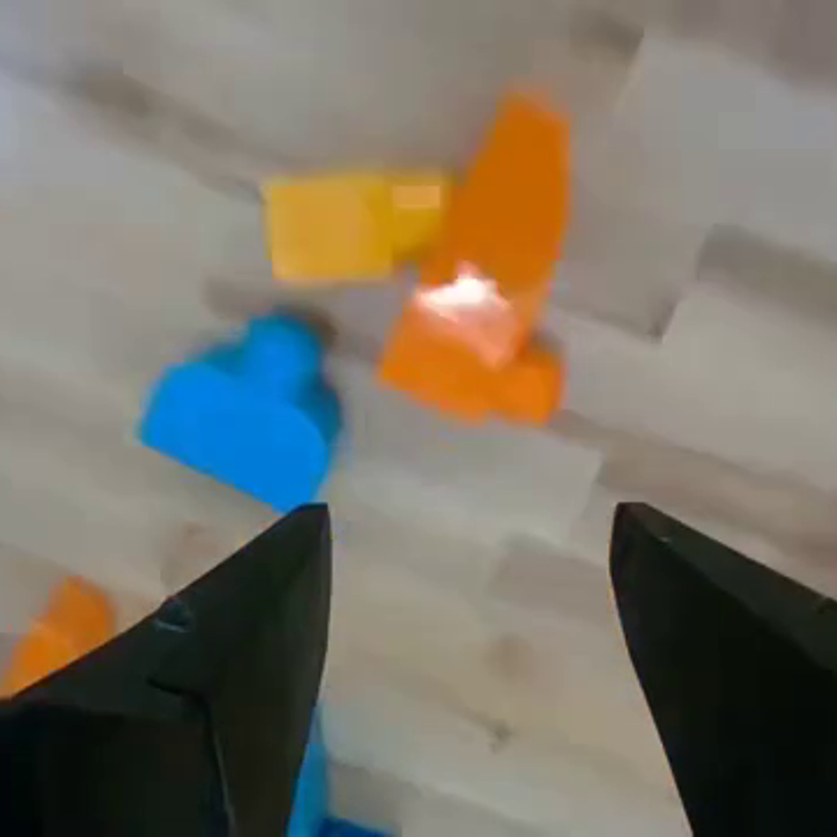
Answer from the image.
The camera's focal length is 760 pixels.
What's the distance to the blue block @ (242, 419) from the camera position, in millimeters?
256
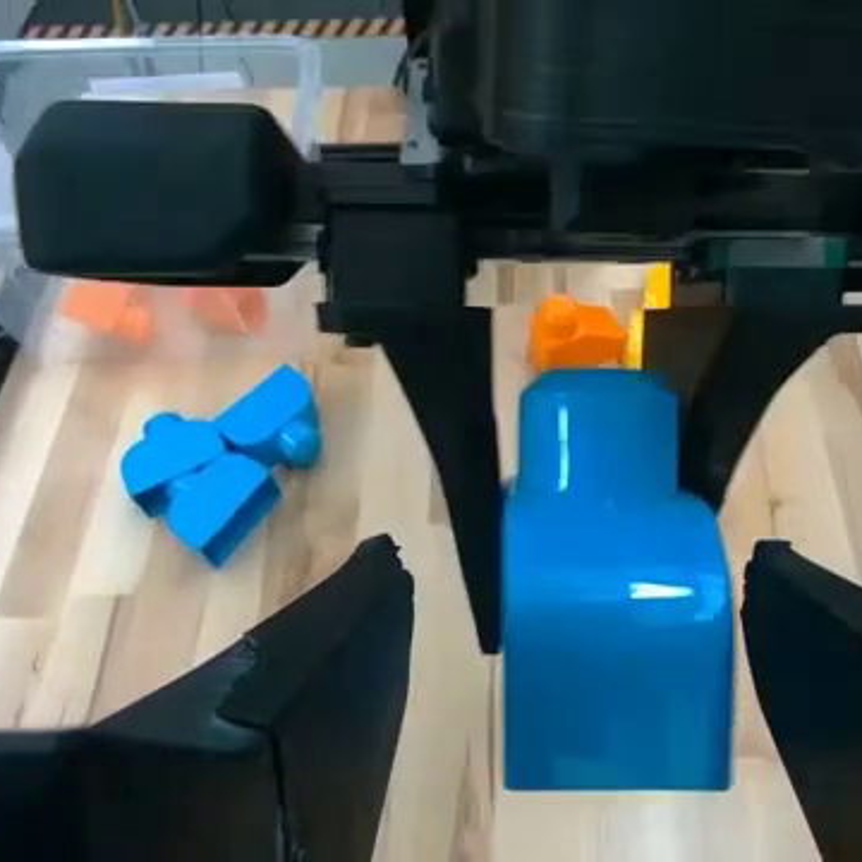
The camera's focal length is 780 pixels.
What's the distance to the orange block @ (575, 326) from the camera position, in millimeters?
528
